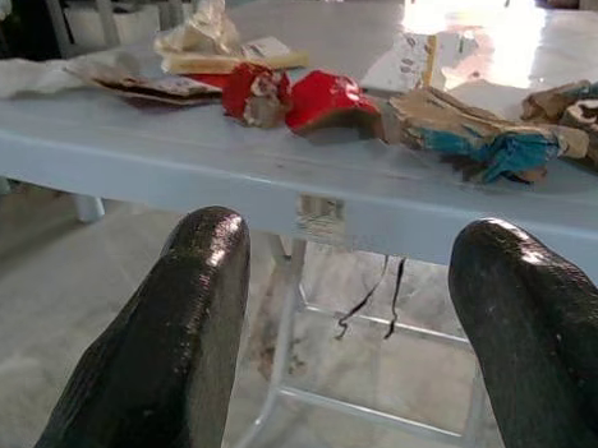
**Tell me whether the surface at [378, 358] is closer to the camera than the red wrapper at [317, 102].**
no

